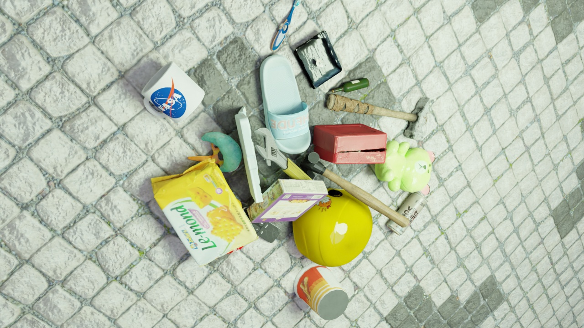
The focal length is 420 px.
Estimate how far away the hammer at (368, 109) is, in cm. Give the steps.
Opposite edges: (331, 93), (425, 123)
Physical size parallel to the image plane: about 26.5 cm
Size in pixels = sqrt((425 - 331)^2 + (123 - 93)^2) = 99 px
Depth = focal length * physical size / size in pixels = 420 * 26.5 / 99 = 112.4 cm
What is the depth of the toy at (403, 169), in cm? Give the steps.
Opposite edges: (372, 166), (432, 166)
Physical size parallel to the image plane: about 16.6 cm
Size in pixels = 432 - 372 = 60 px
Depth = focal length * physical size / size in pixels = 420 * 16.6 / 60 = 116.2 cm
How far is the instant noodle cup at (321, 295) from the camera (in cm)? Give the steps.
Opposite edges: (299, 271), (343, 312)
Physical size parallel to the image plane: about 16.7 cm
Size in pixels = sqrt((343 - 299)^2 + (312 - 271)^2) = 60 px
Depth = focal length * physical size / size in pixels = 420 * 16.7 / 60 = 116.9 cm
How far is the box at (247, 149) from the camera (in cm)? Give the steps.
Opposite edges: (240, 109), (258, 203)
Physical size parallel to the image plane: about 21.8 cm
Size in pixels = sqrt((258 - 240)^2 + (203 - 109)^2) = 96 px
Depth = focal length * physical size / size in pixels = 420 * 21.8 / 96 = 95.4 cm
